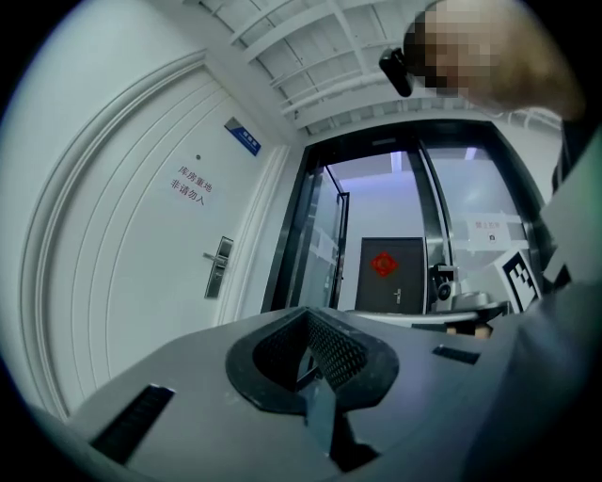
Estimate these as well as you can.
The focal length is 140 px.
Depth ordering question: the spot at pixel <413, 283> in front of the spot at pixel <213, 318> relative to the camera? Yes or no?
No.

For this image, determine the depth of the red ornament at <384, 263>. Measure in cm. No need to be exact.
About 292 centimetres.

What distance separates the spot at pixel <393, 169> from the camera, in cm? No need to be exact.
About 342 centimetres.

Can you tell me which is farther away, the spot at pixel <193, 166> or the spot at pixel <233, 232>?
The spot at pixel <233, 232>.

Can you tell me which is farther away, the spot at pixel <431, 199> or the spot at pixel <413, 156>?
The spot at pixel <413, 156>.

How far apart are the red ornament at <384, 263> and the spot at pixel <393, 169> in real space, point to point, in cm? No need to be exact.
About 268 centimetres.

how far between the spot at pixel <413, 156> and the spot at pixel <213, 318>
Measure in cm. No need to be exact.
About 169 centimetres.

